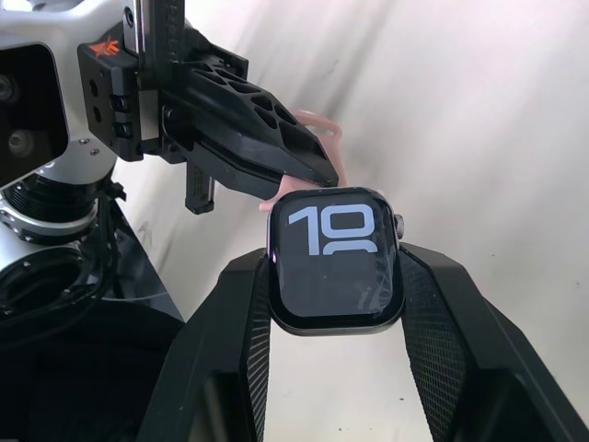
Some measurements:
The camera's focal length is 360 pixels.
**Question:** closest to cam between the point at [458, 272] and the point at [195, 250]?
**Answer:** The point at [458, 272]

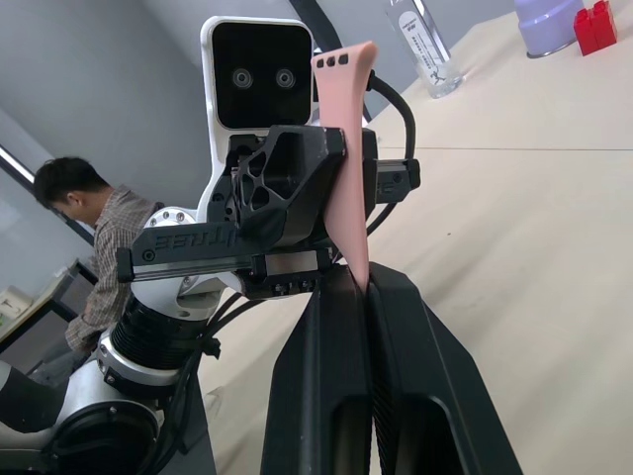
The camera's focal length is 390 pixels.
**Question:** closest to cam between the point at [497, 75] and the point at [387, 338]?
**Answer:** The point at [387, 338]

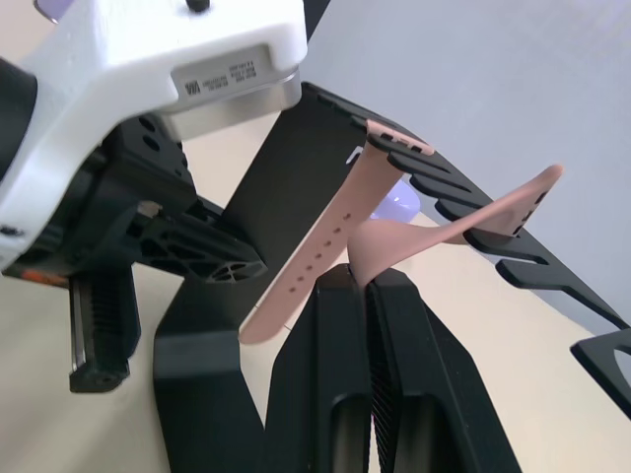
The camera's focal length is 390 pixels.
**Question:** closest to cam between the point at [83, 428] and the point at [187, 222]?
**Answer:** The point at [187, 222]

